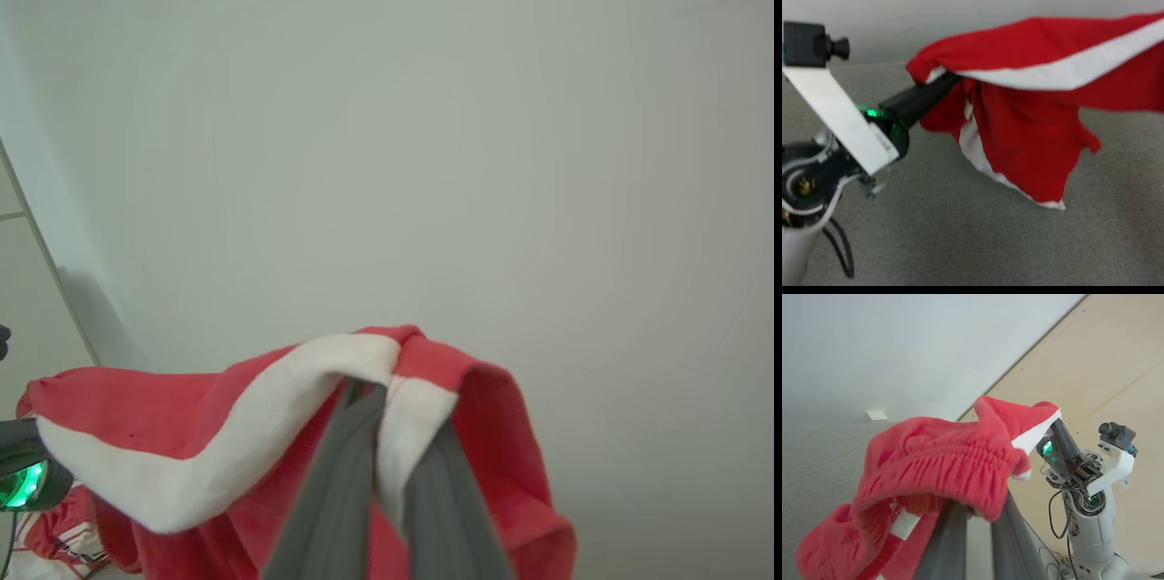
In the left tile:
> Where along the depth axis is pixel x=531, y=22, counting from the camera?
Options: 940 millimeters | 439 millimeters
439 millimeters
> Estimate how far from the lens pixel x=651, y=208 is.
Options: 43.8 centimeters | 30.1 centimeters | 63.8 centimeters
43.8 centimeters
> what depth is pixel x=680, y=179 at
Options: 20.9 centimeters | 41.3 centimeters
41.3 centimeters
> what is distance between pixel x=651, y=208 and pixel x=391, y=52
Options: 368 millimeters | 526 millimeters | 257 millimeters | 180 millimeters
368 millimeters
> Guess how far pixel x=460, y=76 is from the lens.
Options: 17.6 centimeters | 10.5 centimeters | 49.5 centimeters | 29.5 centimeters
49.5 centimeters
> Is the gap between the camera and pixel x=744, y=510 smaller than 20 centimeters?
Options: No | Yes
No
